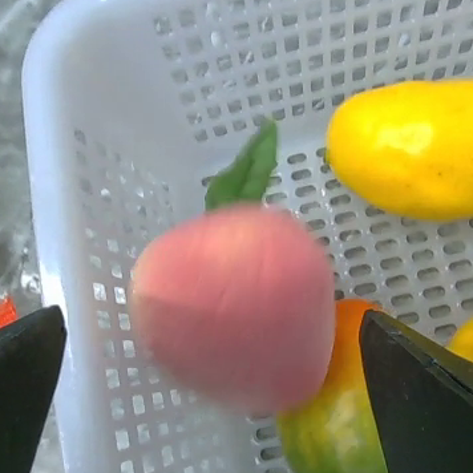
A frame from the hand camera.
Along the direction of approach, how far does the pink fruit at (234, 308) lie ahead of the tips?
0.014 m
